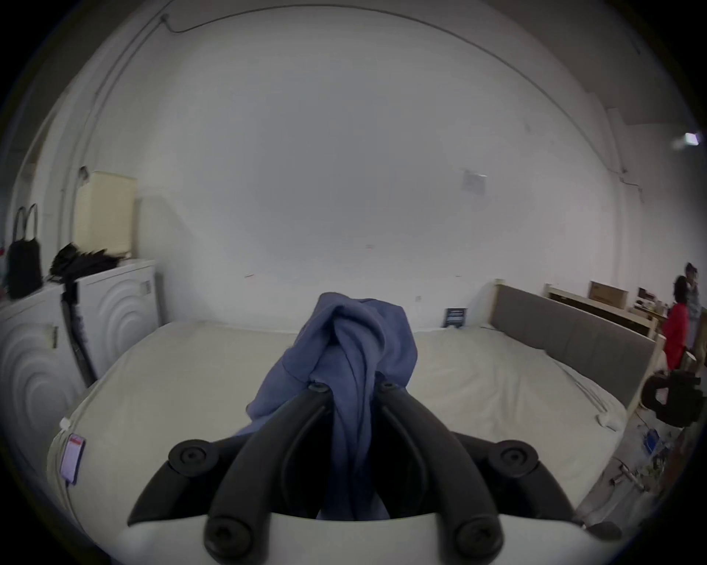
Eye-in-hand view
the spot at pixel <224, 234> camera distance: 66.7 centimeters
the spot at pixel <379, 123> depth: 61.6 centimeters
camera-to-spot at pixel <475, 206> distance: 73.4 centimeters
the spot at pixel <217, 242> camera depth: 67.1 centimeters
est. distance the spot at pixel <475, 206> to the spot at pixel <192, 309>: 128.2 centimeters
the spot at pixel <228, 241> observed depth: 67.6 centimeters
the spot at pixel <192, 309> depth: 73.1 centimeters
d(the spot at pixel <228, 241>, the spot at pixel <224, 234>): 3.1 centimeters
